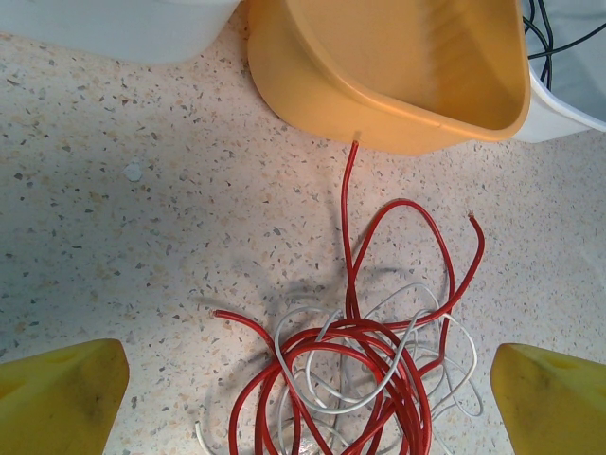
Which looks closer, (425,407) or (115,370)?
(115,370)

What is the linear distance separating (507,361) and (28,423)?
99 millimetres

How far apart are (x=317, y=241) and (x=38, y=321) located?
0.13 meters

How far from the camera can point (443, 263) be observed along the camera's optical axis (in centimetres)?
25.2

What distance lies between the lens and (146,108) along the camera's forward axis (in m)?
0.17

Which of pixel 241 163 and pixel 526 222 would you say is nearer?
pixel 241 163

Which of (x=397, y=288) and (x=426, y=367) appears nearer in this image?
(x=426, y=367)

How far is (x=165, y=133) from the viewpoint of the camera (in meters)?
0.17

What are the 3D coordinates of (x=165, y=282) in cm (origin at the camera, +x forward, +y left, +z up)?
(15.8, 5.9, -2.4)

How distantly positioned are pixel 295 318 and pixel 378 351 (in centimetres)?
4.9

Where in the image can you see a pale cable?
[299, 311]

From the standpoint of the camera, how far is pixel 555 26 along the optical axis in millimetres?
349

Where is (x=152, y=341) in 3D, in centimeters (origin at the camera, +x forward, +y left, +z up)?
(15.1, 6.2, -4.7)

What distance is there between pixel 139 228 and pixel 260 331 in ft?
0.23

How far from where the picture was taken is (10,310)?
0.425 ft

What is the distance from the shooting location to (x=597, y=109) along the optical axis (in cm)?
31.0

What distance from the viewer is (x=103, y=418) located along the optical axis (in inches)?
3.35

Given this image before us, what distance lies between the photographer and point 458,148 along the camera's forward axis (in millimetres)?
283
